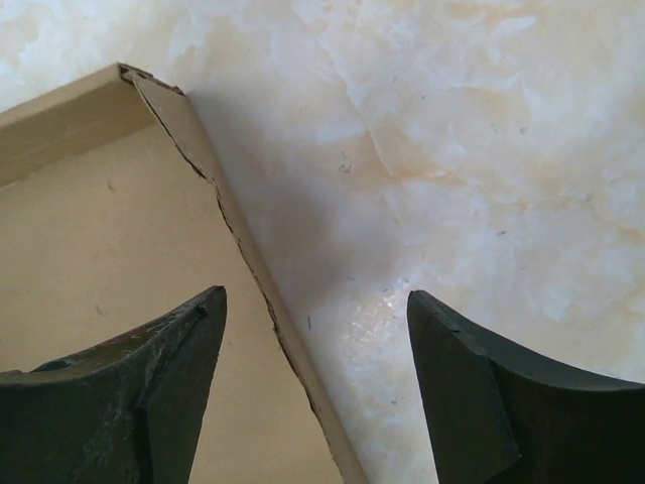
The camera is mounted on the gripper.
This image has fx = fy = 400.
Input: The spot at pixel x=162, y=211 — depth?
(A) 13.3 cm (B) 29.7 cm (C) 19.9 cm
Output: C
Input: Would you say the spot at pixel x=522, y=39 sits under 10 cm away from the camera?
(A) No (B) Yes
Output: A
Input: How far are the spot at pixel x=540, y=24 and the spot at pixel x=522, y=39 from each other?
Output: 1.0 cm
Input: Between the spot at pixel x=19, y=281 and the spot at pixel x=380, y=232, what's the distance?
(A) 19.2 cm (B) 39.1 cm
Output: A
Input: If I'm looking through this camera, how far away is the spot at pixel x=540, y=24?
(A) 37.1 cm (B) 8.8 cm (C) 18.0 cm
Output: C
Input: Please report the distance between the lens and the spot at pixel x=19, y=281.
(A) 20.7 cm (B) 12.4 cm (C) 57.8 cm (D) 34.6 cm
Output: A
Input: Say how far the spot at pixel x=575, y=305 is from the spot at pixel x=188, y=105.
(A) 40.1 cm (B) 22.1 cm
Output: B
